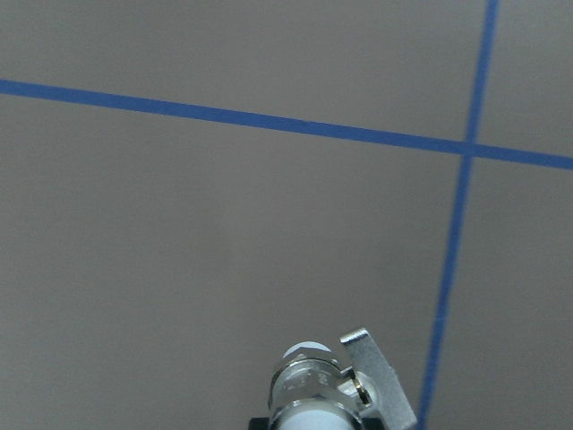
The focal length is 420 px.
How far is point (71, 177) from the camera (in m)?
0.309
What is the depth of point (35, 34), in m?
0.302
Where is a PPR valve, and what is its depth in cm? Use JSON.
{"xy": [317, 394], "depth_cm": 16.8}
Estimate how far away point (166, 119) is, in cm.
31.3
